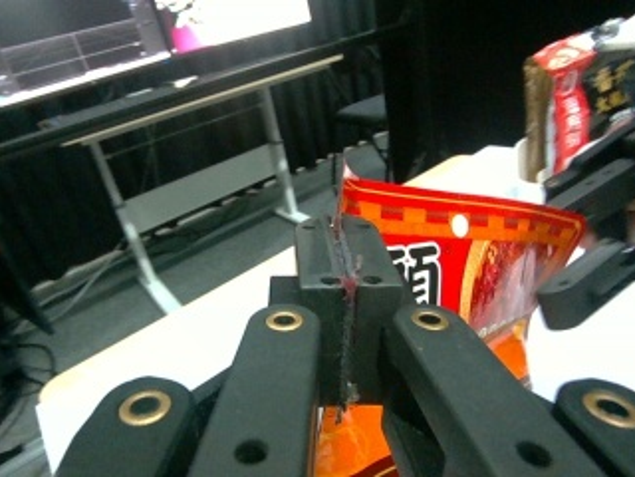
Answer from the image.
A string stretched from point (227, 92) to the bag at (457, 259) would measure one hundred eighteen centimetres.
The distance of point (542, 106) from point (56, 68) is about one hundred forty-seven centimetres.
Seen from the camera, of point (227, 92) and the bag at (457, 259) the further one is point (227, 92).
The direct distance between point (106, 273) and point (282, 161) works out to ninety-nine centimetres.
